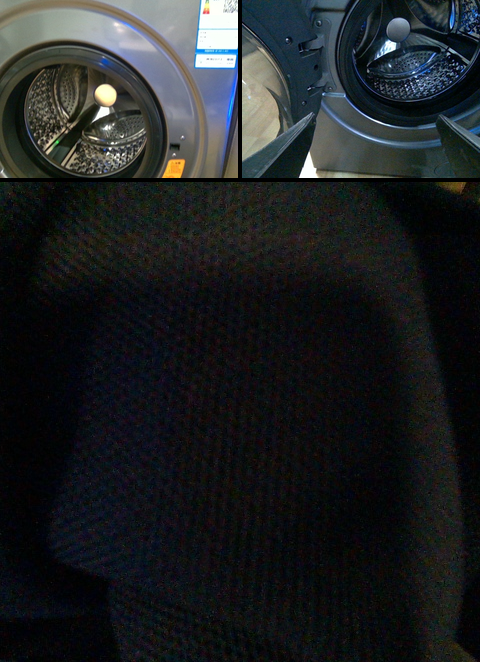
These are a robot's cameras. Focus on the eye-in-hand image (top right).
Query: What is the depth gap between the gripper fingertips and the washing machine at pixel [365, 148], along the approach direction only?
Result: around 229 millimeters
